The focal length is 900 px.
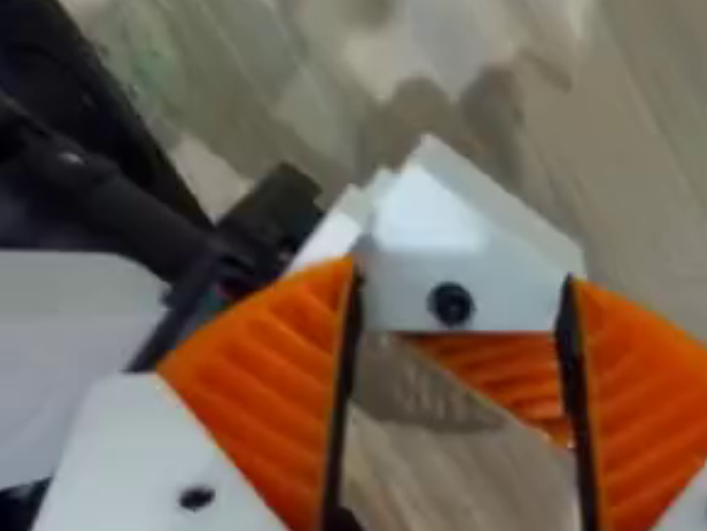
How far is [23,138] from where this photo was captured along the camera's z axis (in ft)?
0.781

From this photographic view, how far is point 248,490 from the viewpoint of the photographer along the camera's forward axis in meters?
0.129

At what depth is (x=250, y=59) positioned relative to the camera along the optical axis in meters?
0.385

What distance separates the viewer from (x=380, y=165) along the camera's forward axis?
38.6 cm

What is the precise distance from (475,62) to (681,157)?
0.301 ft

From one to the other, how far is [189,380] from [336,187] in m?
0.243

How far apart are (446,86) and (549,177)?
5.7 cm

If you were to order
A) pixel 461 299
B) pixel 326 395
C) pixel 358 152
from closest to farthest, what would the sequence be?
pixel 326 395
pixel 461 299
pixel 358 152

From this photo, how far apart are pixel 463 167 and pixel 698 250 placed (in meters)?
0.190

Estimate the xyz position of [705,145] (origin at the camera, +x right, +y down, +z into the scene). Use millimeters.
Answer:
(141, -48, 343)

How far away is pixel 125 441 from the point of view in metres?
0.142

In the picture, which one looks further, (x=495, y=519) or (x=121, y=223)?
(x=495, y=519)

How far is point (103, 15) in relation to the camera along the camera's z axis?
396mm

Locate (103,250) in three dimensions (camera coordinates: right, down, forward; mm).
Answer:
(-60, -4, 229)

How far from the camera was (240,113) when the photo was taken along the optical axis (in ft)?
1.298

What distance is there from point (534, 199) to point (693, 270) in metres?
0.073

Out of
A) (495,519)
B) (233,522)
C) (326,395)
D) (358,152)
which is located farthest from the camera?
(495,519)

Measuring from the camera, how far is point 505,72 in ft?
1.166

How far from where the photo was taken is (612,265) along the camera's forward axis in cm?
37.2

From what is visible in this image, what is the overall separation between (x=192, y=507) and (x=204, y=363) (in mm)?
38

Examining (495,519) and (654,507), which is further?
(495,519)

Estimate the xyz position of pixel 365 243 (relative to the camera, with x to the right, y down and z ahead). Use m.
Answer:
(0.003, -0.005, 0.203)

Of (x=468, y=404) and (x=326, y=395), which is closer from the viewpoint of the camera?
(x=326, y=395)
